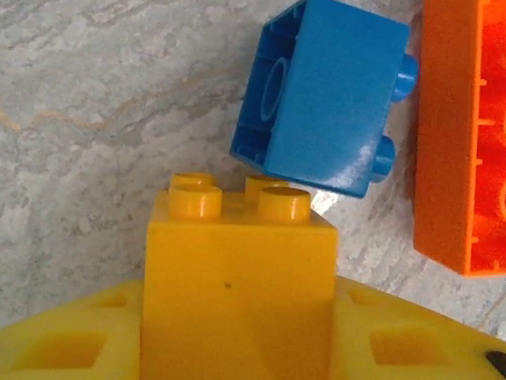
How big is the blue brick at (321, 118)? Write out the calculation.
True size: about 3.1 cm
Endpoints: (303, 184), (352, 7)
Apparent size = sqrt((352 - 303)^2 + (184 - 7)^2) = 184 px
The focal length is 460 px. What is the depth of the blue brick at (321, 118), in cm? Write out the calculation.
Distance from the camera = focal length * true size / apparent size = 460 * 3.1 / 184 = 7.8 cm
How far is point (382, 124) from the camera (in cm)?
7.8
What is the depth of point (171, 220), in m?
0.07
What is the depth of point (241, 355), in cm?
7.1
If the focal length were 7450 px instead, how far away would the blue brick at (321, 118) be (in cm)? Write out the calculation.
Distance from the camera = focal length * true size / apparent size = 7450 * 3.1 / 184 = 125.5 cm
